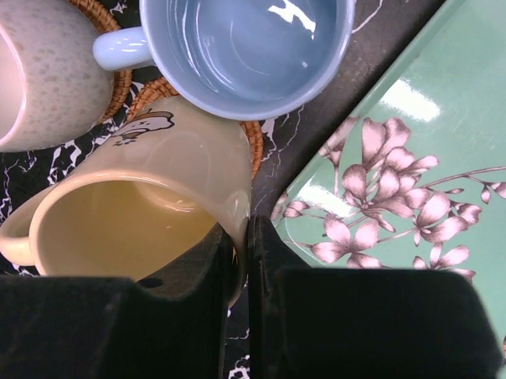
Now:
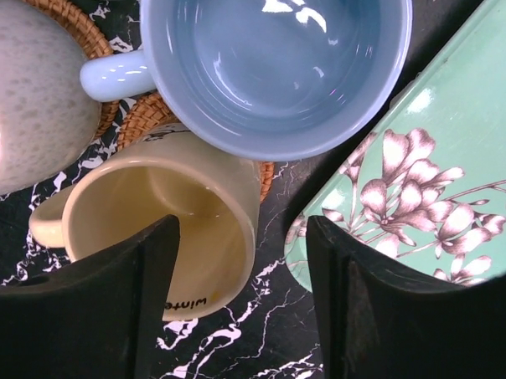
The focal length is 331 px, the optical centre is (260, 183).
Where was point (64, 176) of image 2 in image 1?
[79, 151]
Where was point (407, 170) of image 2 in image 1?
[385, 156]
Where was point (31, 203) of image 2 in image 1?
[49, 175]
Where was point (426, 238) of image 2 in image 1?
[405, 225]
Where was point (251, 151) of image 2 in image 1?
[226, 111]
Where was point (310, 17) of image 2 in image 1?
[294, 16]
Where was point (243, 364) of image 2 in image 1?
[231, 345]
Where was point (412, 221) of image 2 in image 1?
[391, 207]
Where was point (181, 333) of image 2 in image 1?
hidden
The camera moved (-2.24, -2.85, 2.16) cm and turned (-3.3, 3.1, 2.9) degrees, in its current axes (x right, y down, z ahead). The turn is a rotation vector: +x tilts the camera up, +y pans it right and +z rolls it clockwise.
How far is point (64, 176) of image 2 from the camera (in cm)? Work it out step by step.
In image 1: (79, 151)
Lens distortion: small
With the camera's turn undone = (79, 151) rotated by (3.3, -3.1, -2.9) degrees = (52, 140)
Parallax in y = 140 - 176 = -36 px
Pixels from centre = 140 - 183 = -43 px
Depth = (focal length · move down - pixels from centre · move ahead) / parallax = (331 · (-2.85) - (-43) · 2.16) / (-36) = (-943.35 - (-92.88)) / (-36) = -850.47 / (-36) = 23.6 cm
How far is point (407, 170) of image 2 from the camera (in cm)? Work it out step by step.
In image 1: (385, 156)
Lens distortion: small
With the camera's turn undone = (385, 156) rotated by (3.3, -3.1, -2.9) degrees = (364, 132)
Parallax in x = 364 - 407 = -43 px
Pixels from centre = 364 - 260 = 104 px
Depth = (focal length · move right - pixels from centre · move ahead) / parallax = (331 · (-2.24) - 104 · 2.16) / (-43) = (-741.44 - 224.64) / (-43) = -966.08 / (-43) = 22.5 cm
